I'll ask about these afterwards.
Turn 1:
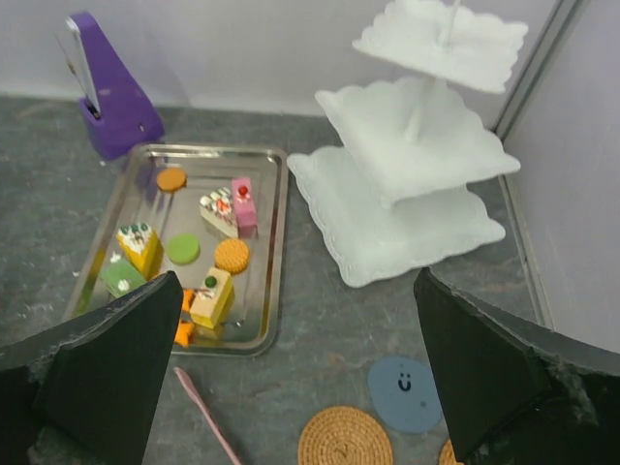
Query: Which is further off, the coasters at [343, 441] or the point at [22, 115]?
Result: point at [22, 115]
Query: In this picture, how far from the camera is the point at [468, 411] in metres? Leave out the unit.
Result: 0.105
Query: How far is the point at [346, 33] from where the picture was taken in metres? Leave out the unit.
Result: 0.652
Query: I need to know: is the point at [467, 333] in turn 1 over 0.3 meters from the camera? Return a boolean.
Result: false
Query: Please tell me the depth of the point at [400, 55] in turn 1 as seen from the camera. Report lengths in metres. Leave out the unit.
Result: 0.406
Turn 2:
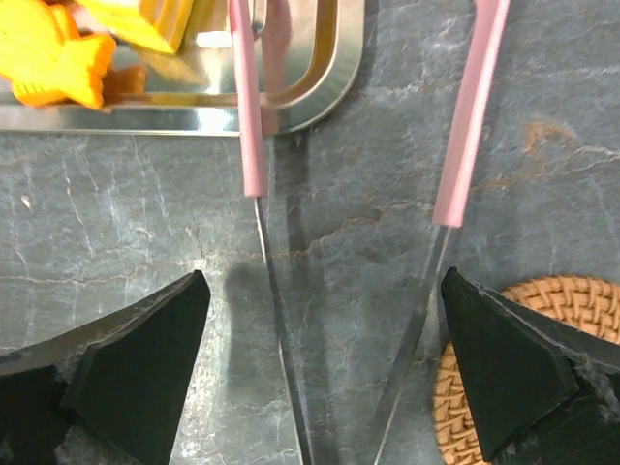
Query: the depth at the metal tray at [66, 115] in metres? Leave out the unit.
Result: 0.170
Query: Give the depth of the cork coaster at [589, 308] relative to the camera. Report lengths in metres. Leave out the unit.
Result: 0.146
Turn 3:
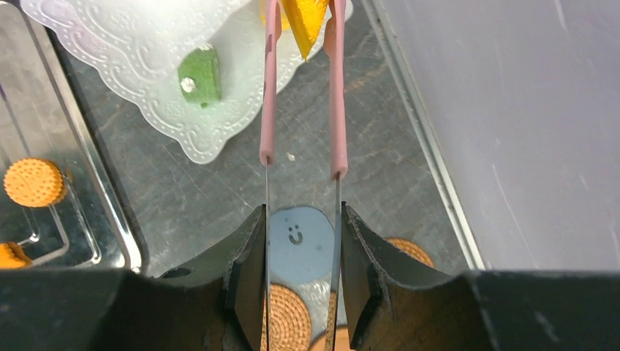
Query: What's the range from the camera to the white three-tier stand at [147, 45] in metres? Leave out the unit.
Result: 0.202
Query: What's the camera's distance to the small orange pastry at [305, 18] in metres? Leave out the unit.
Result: 0.164
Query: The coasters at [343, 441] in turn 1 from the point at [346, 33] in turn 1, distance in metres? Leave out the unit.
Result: 0.571
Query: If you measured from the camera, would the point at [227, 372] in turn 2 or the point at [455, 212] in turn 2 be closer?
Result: point at [455, 212] in turn 2
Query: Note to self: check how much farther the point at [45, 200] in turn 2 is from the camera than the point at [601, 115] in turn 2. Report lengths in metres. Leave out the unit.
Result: 0.028
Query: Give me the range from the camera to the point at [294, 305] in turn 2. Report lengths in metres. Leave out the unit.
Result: 0.165
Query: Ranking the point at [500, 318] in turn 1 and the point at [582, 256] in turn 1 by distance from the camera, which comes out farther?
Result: point at [582, 256] in turn 1
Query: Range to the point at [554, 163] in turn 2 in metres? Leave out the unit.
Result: 0.155
